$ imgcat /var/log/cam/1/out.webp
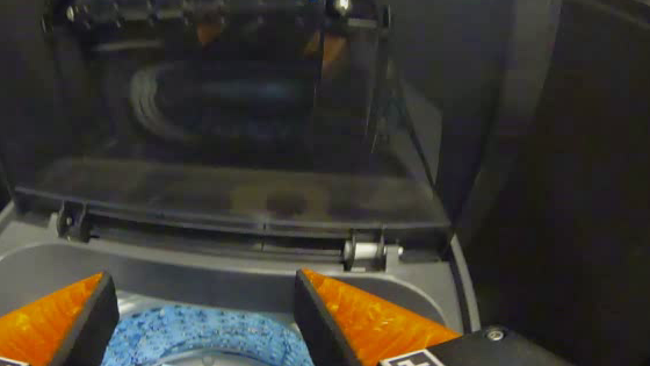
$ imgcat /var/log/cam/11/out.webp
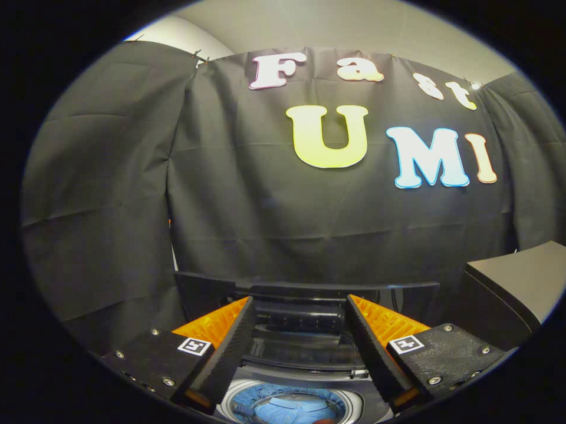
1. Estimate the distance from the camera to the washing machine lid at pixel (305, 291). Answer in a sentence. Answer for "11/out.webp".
Measured from the camera, the washing machine lid at pixel (305, 291) is 7.5 inches away.
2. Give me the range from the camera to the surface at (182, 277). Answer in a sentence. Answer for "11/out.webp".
Seen from the camera, the surface at (182, 277) lies at a depth of 9.0 inches.
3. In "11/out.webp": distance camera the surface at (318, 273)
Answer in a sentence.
Relative to the camera, the surface at (318, 273) sits at a depth of 27.1 inches.
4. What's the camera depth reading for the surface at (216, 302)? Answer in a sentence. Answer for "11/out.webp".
The camera is separated from the surface at (216, 302) by 8.6 inches.
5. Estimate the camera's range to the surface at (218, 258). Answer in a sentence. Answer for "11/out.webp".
The surface at (218, 258) appears at a camera distance of 26.5 inches.
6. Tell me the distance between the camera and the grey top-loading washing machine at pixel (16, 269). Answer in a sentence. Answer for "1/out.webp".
The camera is separated from the grey top-loading washing machine at pixel (16, 269) by 8.8 inches.
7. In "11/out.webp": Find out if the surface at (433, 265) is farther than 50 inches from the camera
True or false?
False.
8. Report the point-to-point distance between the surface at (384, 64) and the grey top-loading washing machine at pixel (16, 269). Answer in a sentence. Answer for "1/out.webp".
The 3D distance between the surface at (384, 64) and the grey top-loading washing machine at pixel (16, 269) comes to 12.5 inches.
